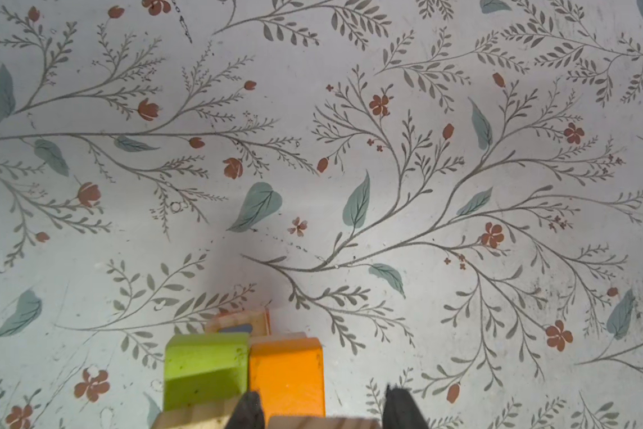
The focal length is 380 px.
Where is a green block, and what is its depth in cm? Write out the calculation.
Position in the image: (204, 357)
Edge pixels: (164, 372), (247, 369)
Span in the image = sqrt((247 - 164)**2 + (372 - 369)**2) = 83 px
Actual span ~ 2.9 cm
Depth = focal length * actual span / span in the image = 380 * 2.9 / 83 = 13.3 cm
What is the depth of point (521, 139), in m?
0.253
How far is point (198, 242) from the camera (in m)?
0.214
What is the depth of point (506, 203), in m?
0.248
